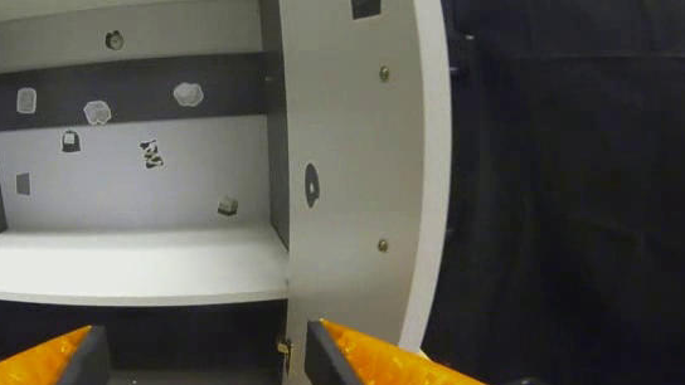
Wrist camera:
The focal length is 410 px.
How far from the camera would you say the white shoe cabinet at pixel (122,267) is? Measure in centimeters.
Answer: 46.3
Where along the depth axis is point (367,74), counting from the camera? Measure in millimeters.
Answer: 210
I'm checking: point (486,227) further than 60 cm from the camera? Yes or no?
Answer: Yes.
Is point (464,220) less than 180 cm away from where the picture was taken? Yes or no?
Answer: Yes.
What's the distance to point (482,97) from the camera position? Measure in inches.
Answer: 34.2
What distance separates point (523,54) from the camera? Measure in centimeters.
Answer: 76.8
